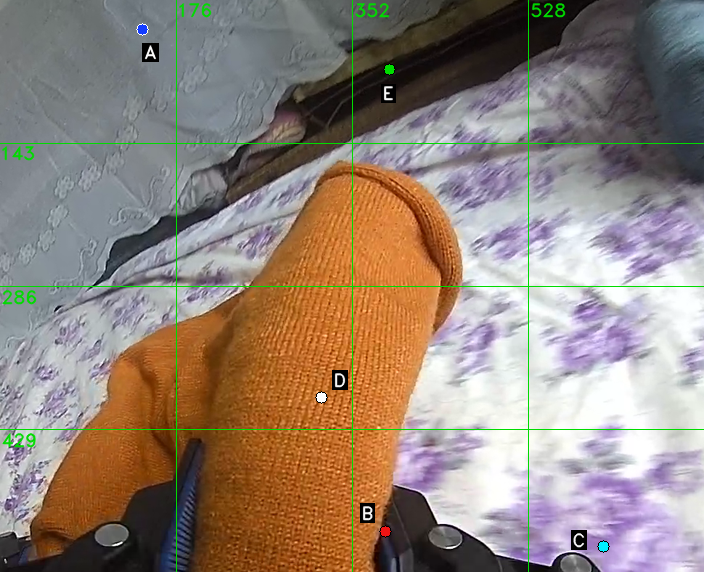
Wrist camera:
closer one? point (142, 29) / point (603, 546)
That's point (603, 546).
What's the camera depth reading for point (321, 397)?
It's about 0.088 meters away.
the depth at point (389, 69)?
I'd estimate 0.667 meters.
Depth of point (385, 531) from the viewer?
Somewhere near 0.080 meters.
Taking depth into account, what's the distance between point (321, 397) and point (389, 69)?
Somewhere around 0.695 meters.
